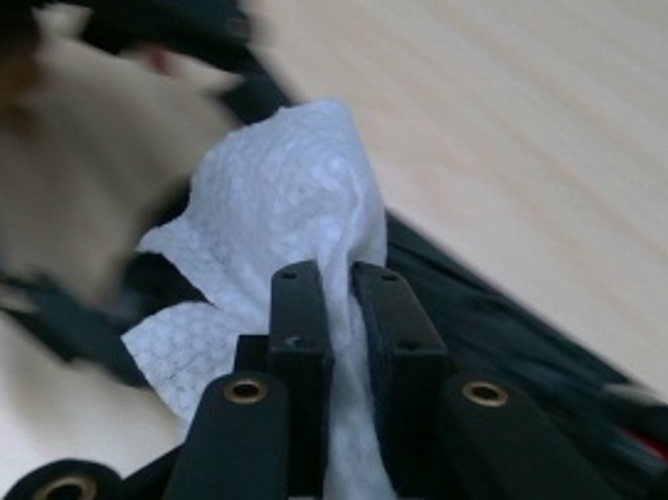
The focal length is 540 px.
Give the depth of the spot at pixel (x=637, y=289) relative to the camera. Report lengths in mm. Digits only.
177

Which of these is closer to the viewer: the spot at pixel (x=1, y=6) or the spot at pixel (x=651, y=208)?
spot at pixel (x=1, y=6)

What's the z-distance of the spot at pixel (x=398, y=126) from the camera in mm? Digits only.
208

